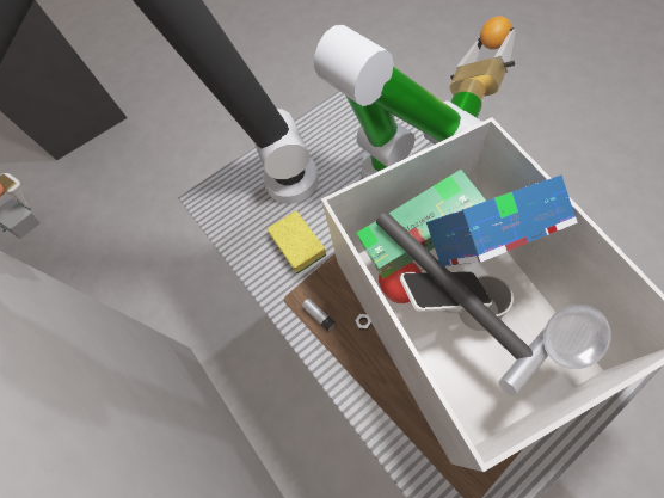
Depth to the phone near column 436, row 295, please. approx. 57.1 centimeters
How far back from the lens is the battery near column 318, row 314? approx. 71.0 centimeters
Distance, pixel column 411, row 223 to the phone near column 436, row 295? approx. 11.9 centimeters
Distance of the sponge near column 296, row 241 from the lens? approx. 77.5 centimeters
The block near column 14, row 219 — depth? approx. 67.9 centimeters
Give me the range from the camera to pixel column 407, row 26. approx. 210.6 centimeters
